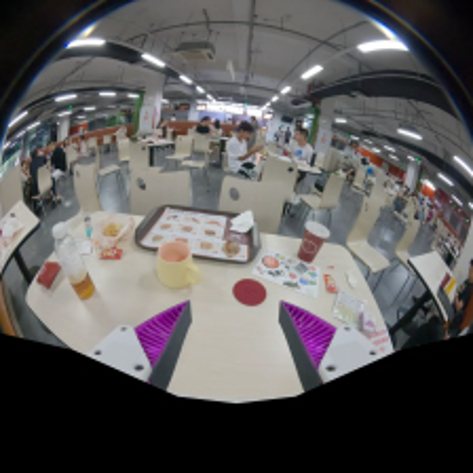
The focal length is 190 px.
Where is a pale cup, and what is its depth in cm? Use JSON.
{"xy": [176, 265], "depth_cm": 40.2}
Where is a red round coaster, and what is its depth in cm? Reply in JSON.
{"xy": [250, 292], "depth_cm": 47.3}
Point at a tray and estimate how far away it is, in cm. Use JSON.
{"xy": [195, 233], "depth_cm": 64.4}
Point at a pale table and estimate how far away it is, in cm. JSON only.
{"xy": [222, 349], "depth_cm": 33.2}
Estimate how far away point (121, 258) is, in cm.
49.0
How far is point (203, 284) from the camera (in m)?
0.475
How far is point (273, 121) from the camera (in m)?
6.631
